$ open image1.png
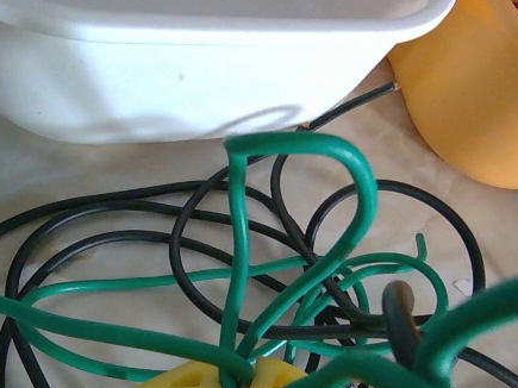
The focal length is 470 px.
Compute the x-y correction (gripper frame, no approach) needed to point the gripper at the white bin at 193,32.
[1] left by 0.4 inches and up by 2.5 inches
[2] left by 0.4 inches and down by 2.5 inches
[1]
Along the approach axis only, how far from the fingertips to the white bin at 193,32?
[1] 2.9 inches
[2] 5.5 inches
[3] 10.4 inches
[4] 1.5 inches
[4]
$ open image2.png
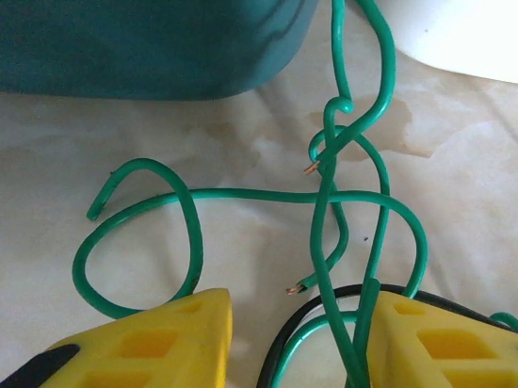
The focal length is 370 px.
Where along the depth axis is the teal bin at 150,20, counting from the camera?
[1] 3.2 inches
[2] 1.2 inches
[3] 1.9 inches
[1]
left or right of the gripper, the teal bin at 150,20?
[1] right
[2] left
[2]
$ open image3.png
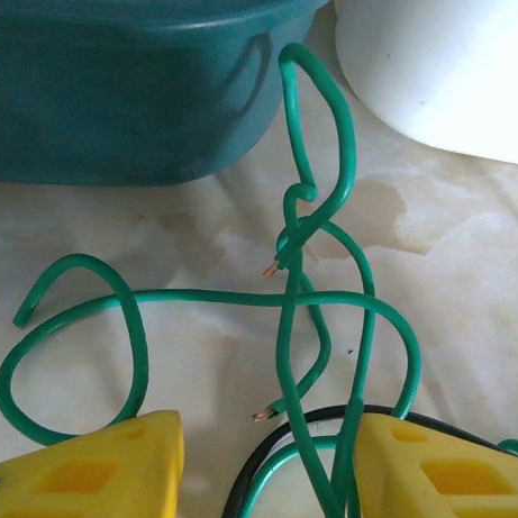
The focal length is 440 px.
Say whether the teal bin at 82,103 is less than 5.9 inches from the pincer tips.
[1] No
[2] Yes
[2]
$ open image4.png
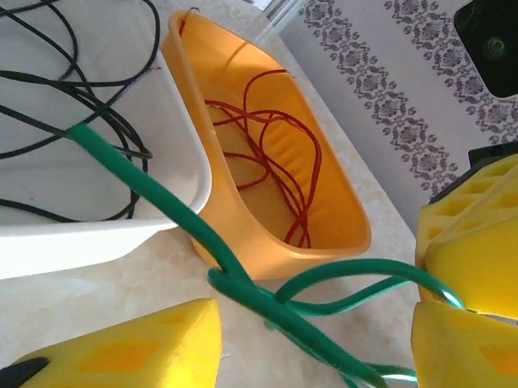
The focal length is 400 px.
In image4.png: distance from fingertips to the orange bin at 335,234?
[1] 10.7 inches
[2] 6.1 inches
[1]
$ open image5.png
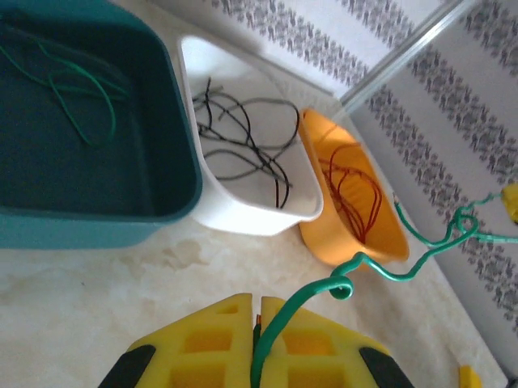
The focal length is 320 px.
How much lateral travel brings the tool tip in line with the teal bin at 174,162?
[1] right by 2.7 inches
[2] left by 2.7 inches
[2]
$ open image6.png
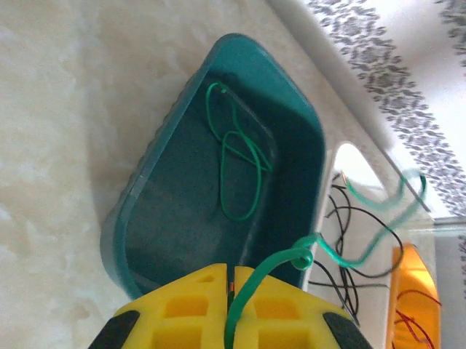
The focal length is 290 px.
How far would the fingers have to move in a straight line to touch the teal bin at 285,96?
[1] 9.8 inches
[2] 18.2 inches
[1]
